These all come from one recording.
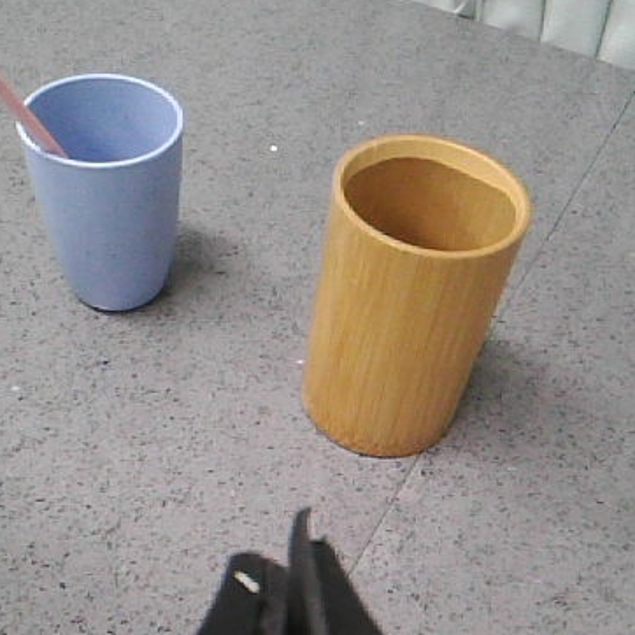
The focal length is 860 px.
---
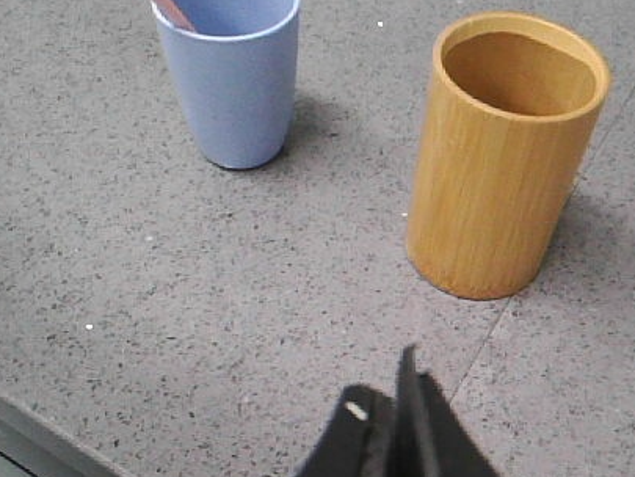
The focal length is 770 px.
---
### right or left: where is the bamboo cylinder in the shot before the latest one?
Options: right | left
right

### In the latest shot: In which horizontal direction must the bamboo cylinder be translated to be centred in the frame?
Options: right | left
left

